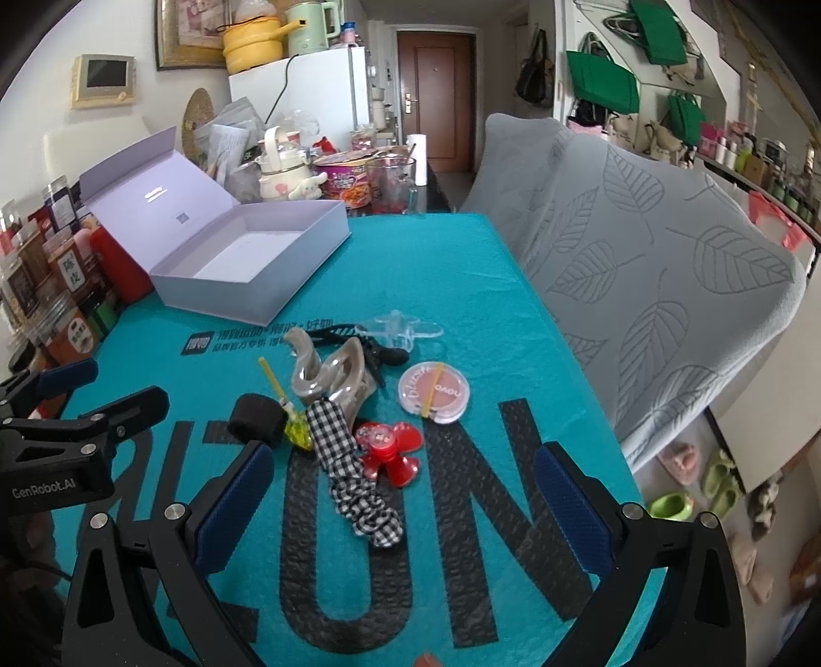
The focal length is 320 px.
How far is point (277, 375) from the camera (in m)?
0.267
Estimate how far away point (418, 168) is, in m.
0.654
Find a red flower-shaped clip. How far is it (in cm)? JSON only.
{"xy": [386, 443], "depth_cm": 19.2}
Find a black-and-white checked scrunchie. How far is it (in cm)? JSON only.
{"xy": [357, 501], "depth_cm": 15.8}
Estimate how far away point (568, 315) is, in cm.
41.8
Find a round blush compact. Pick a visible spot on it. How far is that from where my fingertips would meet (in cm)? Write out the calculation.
Where the fingertips would meet: pixel (406, 437), depth ≈ 12.9 cm
Round blush compact: pixel (434, 390), depth ≈ 23.7 cm
Forward = object depth - fingertip depth = 23.7 - 12.9 = 10.8 cm
Right of the fingertips ≈ 2.2 cm
Down from the fingertips ≈ -0.6 cm
Straight-line distance = √(forward² + right² + down²) = √(10.8² + 2.2² + (-0.6)²) = 11.0 cm
